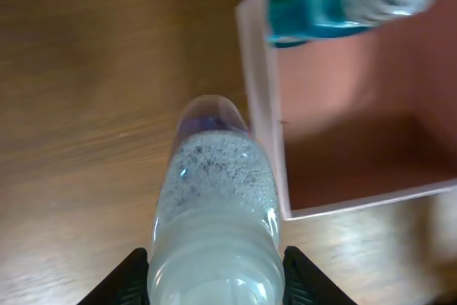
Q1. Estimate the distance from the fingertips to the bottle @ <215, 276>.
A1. 1.8 centimetres

